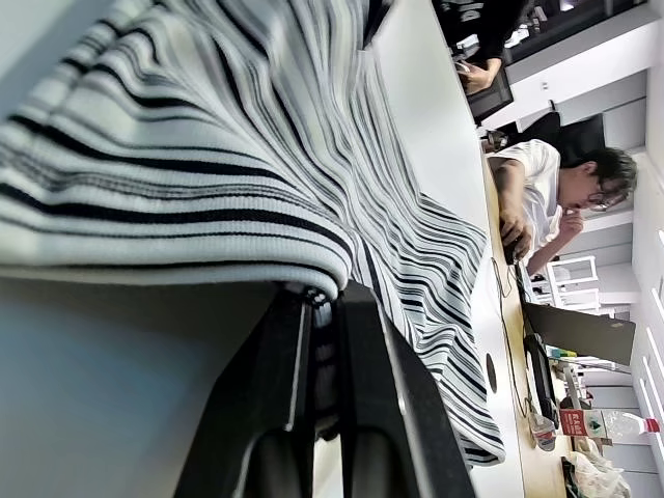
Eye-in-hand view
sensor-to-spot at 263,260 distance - 7.0 centimetres
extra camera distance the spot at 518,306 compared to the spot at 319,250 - 66.7 centimetres
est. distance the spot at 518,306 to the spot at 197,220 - 82.9 centimetres
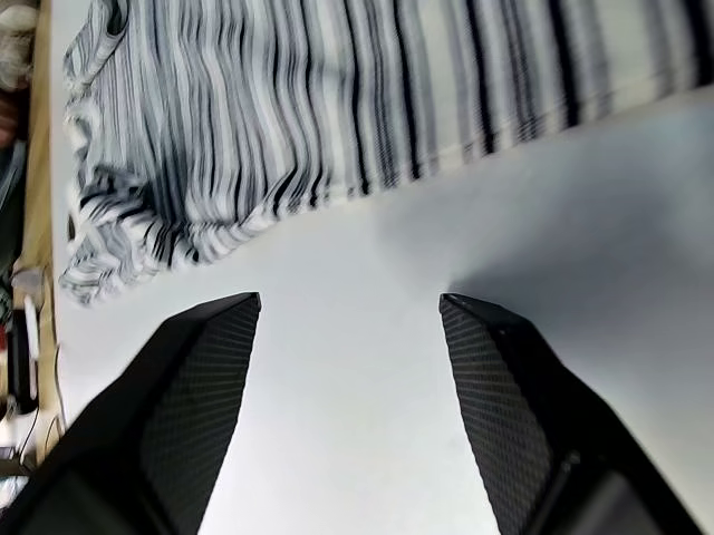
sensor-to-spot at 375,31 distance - 11.5 centimetres
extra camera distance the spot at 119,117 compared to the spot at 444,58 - 17.1 centimetres
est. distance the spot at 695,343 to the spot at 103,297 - 38.8 centimetres
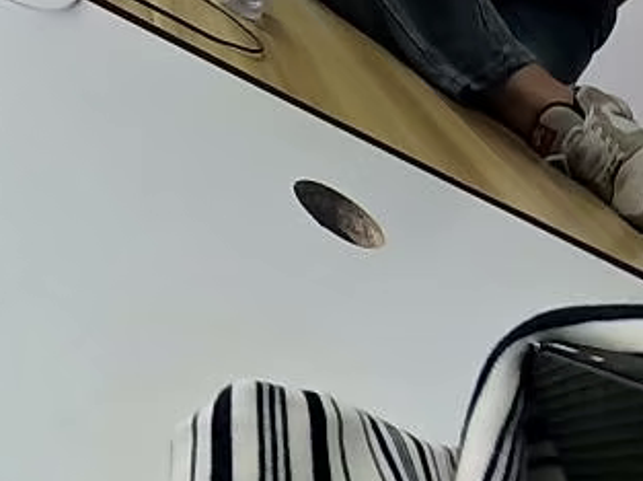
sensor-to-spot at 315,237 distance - 27.8 centimetres
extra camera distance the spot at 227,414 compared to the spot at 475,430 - 5.4 centimetres
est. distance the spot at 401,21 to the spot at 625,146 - 30.0 centimetres
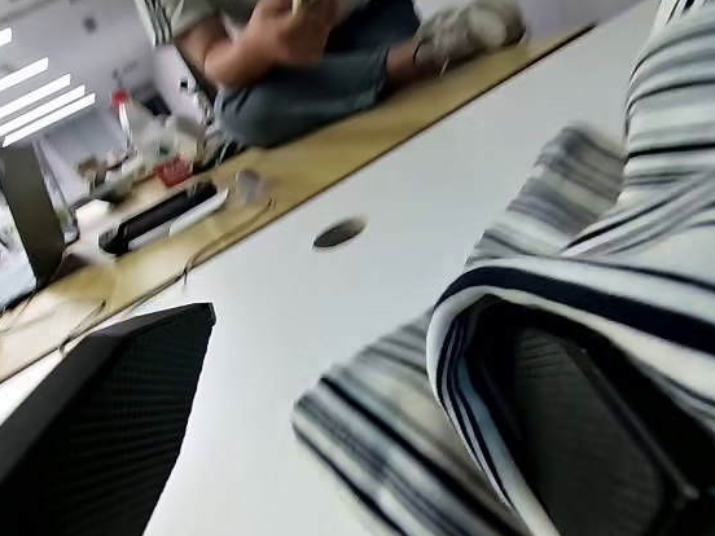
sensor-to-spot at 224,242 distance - 44.8 centimetres
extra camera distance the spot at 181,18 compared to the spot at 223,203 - 23.0 centimetres
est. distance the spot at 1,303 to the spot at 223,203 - 41.1 centimetres
